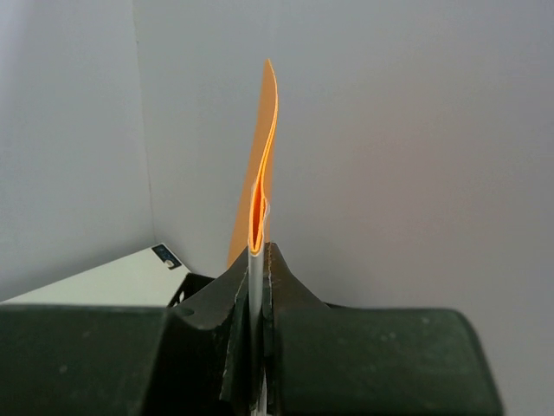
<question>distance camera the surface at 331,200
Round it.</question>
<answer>Looks like 18 in.</answer>
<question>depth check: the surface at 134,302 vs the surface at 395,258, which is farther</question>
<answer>the surface at 134,302</answer>
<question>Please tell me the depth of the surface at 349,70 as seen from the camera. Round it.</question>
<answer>16 in from the camera.</answer>
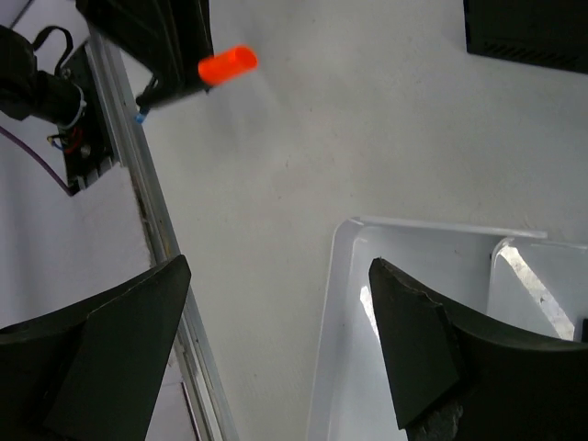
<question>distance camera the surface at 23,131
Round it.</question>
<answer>Looks like 24 in.</answer>
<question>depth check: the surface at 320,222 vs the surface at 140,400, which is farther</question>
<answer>the surface at 320,222</answer>
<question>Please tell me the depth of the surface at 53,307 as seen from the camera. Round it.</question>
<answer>19 in from the camera.</answer>
